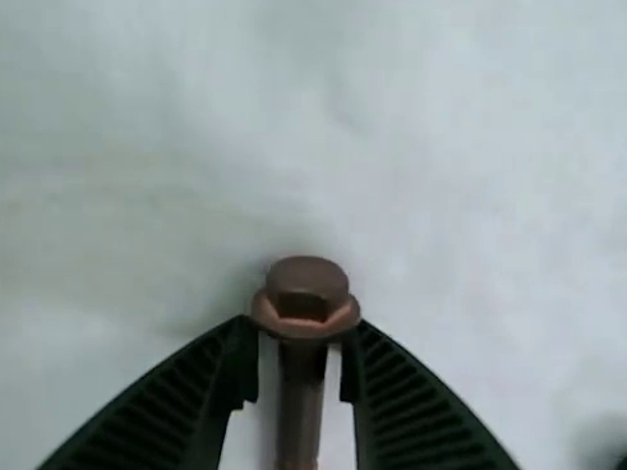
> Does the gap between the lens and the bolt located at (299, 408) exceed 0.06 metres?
Yes.
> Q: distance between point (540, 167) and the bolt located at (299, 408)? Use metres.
It's about 0.072 metres.
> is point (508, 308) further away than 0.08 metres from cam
Yes.
